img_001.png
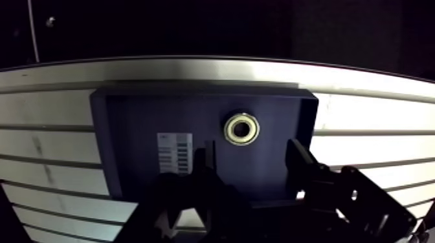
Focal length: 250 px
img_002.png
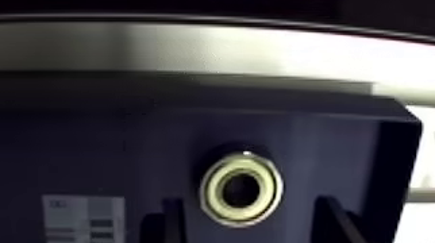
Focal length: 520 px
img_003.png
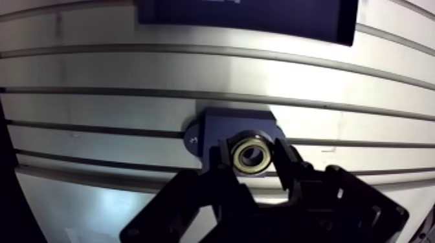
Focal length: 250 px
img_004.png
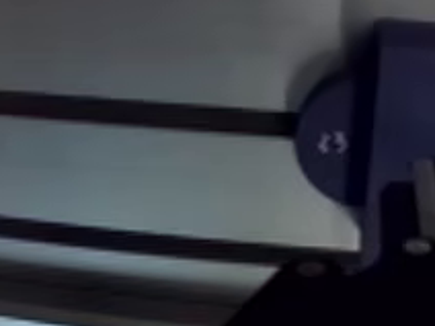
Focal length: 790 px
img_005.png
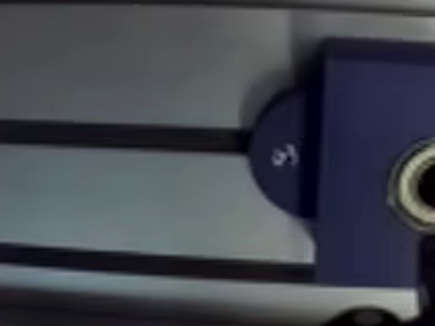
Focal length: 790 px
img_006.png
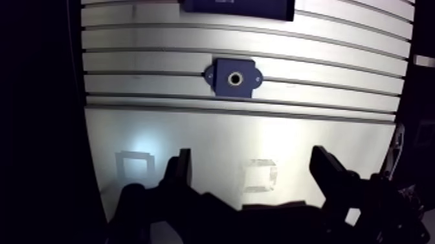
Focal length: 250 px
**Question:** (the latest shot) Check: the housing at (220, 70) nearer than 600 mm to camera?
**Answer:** yes

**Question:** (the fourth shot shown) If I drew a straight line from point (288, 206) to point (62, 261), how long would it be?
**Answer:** 89 mm

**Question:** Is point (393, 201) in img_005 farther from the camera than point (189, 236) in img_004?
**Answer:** no

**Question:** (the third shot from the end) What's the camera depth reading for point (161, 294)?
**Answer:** 288 mm

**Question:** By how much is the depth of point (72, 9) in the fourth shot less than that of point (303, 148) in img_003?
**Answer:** 55 mm

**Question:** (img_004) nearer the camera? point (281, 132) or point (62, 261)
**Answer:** point (281, 132)

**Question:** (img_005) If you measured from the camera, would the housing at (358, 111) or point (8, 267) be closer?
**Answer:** the housing at (358, 111)

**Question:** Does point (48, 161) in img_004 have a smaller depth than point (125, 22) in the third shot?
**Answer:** no

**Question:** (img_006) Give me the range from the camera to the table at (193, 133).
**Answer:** 546 mm

